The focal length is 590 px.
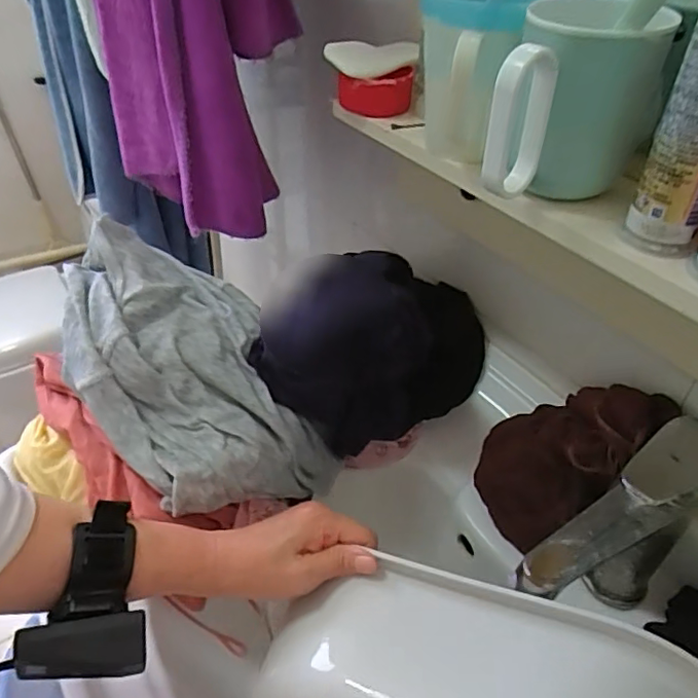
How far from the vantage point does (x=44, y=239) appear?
1707mm

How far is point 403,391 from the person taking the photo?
0.52 meters

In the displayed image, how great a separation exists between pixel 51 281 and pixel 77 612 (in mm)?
1387

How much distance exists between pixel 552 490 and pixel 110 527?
336 millimetres

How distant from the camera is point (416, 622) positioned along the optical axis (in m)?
0.37

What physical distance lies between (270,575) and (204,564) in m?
0.04

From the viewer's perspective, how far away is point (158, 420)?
455 mm

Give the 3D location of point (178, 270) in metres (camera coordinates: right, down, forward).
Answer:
(-0.152, -0.069, 0.528)

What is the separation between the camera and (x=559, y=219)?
1.217 feet

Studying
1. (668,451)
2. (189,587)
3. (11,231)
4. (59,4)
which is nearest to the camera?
(668,451)

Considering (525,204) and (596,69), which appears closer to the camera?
(596,69)

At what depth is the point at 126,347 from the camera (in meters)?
0.43

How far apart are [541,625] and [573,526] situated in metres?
0.07

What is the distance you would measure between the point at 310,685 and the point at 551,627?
5.95 inches

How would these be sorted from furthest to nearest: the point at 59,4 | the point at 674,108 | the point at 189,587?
the point at 59,4 → the point at 189,587 → the point at 674,108

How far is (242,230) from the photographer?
590 mm

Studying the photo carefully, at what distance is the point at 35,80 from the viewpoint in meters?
1.52

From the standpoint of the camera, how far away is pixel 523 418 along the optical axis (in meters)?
0.53

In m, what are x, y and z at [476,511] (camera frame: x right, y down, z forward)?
(0.119, 0.152, 0.543)

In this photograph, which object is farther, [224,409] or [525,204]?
[224,409]

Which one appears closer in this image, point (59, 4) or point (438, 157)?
point (438, 157)

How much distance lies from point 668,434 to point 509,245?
0.25 metres

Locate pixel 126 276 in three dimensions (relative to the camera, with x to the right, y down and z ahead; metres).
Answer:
(-0.180, -0.059, 0.483)
